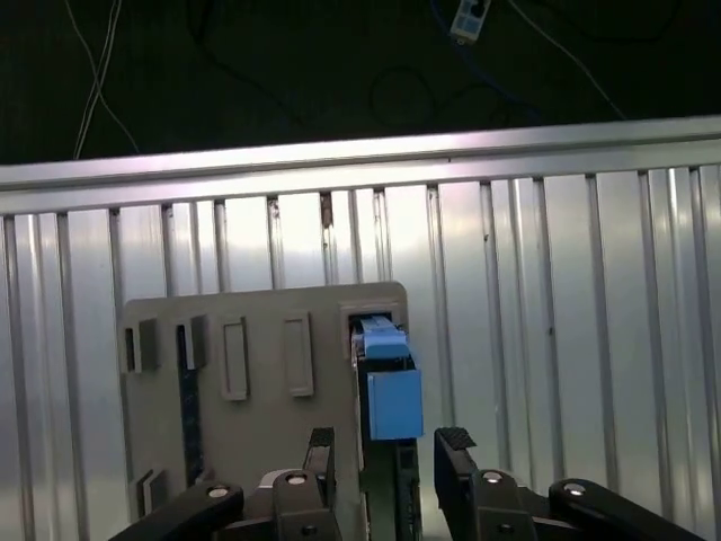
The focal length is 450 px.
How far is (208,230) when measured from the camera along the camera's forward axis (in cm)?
33.3

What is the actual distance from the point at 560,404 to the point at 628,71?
1.187 metres

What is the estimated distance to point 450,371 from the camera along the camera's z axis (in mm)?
332

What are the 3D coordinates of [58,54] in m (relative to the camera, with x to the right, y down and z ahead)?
(-0.803, -0.591, 1.184)

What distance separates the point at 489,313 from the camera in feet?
1.091

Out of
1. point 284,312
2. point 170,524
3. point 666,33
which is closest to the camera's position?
point 170,524

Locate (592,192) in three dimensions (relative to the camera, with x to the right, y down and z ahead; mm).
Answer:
(176, -63, 334)

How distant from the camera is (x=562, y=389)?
33.0 centimetres

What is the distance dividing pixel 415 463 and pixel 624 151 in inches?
11.33

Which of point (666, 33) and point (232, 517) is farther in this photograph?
point (666, 33)

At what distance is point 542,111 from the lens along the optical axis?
1163 mm

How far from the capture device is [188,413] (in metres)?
0.306

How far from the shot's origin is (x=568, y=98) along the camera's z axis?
3.813ft

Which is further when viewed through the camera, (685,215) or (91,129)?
(91,129)

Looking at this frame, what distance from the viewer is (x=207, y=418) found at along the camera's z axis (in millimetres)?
322

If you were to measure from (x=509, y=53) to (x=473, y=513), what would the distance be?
4.228 ft

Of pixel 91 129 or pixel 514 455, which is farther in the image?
pixel 91 129

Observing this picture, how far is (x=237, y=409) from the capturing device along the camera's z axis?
0.322 meters

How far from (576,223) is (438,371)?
150 mm

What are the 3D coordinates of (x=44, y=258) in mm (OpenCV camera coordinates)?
(-235, -13, 332)

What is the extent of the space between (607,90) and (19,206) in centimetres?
130.7

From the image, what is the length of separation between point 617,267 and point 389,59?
1012 mm

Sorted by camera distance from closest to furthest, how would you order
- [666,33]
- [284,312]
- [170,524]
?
[170,524]
[284,312]
[666,33]
